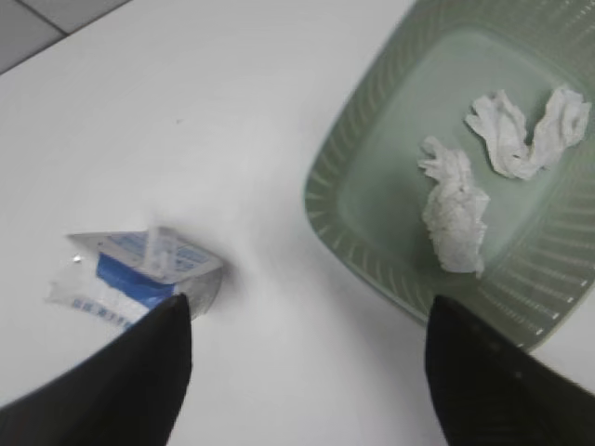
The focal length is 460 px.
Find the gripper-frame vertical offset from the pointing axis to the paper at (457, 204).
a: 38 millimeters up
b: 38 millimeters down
b: 38 millimeters down
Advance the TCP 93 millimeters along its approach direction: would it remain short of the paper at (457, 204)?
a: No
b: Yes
b: Yes
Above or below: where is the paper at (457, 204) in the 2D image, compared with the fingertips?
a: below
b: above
b: above
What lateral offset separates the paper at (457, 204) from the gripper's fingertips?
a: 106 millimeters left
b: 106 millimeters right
b: 106 millimeters right
